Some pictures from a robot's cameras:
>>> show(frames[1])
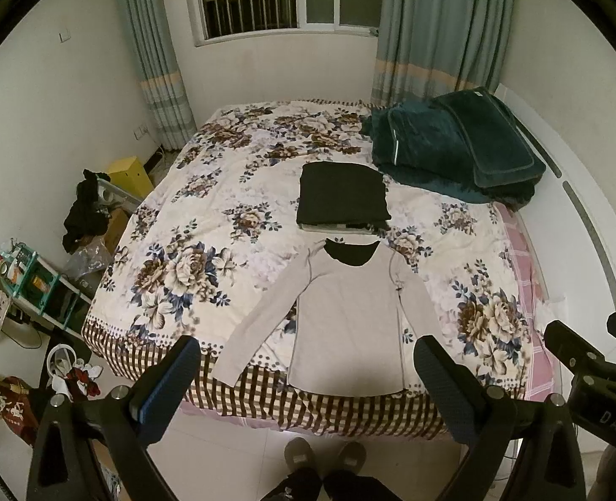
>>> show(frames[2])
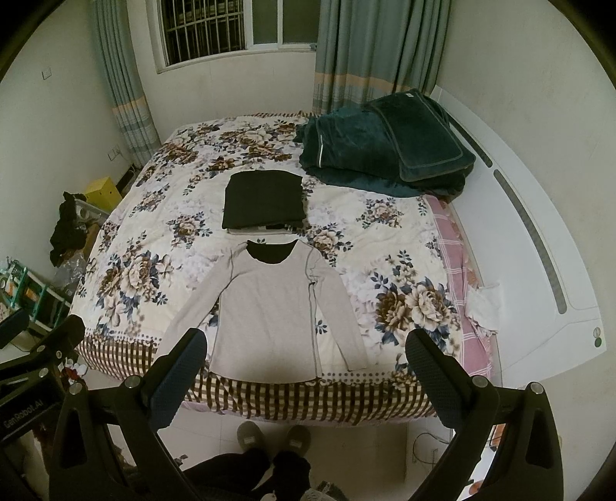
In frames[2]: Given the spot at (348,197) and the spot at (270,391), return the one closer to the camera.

the spot at (270,391)

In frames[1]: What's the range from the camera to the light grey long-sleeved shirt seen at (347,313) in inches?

about 27.7 inches

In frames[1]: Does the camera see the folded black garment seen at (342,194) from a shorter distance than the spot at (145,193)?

yes

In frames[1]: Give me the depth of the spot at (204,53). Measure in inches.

about 55.2 inches

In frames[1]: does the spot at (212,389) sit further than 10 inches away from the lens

yes

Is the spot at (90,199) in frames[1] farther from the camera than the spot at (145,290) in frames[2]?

yes

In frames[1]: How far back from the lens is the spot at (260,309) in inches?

about 28.0 inches

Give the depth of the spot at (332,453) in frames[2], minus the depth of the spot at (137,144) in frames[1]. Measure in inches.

-35.2 inches

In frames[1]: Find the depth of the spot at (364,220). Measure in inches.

about 31.3 inches

